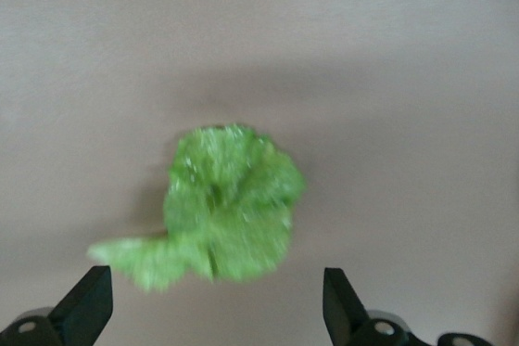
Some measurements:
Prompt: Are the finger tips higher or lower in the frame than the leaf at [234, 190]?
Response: lower

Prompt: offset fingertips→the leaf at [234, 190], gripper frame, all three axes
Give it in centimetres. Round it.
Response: 1 right, 2 up, 11 forward

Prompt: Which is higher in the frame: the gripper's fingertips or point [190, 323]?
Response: the gripper's fingertips

